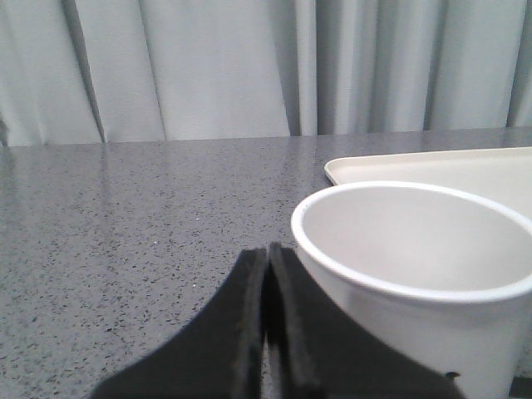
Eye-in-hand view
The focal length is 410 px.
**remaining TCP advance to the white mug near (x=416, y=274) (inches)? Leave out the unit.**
3.0

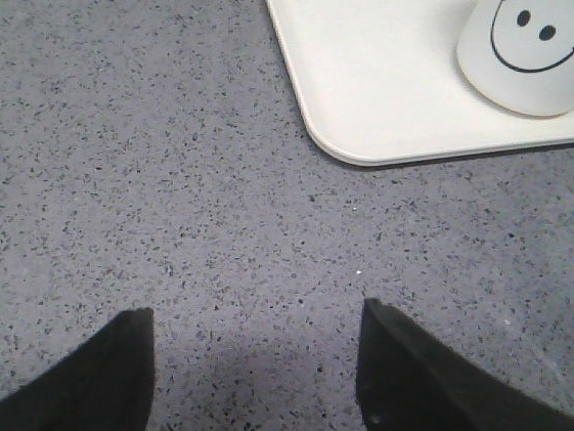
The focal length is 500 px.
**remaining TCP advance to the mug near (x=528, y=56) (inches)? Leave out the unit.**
7.8

